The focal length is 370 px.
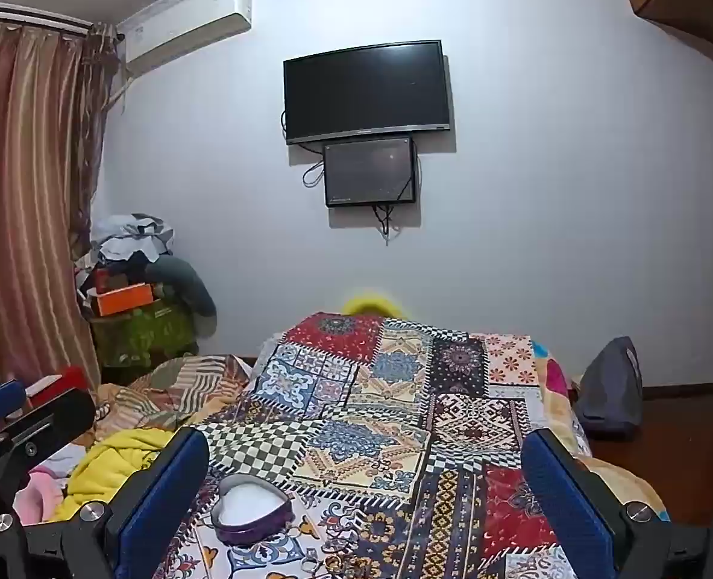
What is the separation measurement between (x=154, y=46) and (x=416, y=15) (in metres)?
1.444

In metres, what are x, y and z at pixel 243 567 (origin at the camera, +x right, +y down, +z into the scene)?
(-0.123, 0.292, 0.302)

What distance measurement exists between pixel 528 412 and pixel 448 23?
1.644 metres

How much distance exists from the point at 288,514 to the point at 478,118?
1593 millimetres

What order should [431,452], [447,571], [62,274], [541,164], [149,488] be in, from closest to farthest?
[149,488] < [447,571] < [431,452] < [541,164] < [62,274]

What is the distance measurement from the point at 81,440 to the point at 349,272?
4.298 ft

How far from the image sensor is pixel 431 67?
4.531ft

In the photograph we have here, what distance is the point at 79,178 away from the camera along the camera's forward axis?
1725 mm

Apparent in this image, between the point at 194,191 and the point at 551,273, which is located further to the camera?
the point at 194,191

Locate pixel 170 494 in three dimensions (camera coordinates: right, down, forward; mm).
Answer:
(-48, 51, 76)

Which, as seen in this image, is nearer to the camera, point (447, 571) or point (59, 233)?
point (447, 571)

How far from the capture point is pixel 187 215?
1871 millimetres

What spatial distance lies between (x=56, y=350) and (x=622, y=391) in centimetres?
270.0

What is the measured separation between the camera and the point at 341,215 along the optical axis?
1.684m

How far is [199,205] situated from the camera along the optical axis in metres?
1.842

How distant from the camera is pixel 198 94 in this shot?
5.640 ft

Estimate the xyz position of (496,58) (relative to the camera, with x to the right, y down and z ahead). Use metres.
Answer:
(0.616, -1.056, 1.356)

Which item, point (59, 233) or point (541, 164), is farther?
point (59, 233)

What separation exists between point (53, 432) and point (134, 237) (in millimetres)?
1861

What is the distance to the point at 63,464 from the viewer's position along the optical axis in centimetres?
62.9

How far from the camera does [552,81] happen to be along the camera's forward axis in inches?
51.75

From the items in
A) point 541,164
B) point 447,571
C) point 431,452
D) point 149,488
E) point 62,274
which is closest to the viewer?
point 149,488

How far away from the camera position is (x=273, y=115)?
1.653 meters
